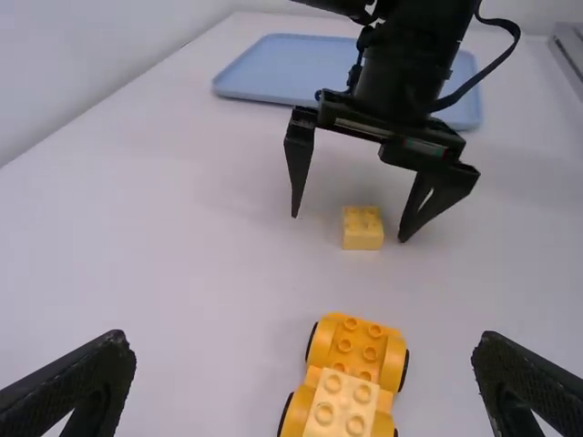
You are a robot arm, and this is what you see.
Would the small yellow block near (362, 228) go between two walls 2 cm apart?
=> Nope
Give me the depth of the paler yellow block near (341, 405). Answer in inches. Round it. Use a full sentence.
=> The z-distance from the camera to the paler yellow block near (341, 405) is 7 in.
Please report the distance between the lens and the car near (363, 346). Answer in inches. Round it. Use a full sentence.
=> In camera coordinates, the car near (363, 346) has a depth of 9 in.
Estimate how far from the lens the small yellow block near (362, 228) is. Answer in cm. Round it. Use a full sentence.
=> In this image, the depth of the small yellow block near (362, 228) is roughly 30 cm.
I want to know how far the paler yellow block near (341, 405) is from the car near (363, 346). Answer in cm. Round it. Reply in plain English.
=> Straight-line distance, the paler yellow block near (341, 405) to the car near (363, 346): 5 cm.
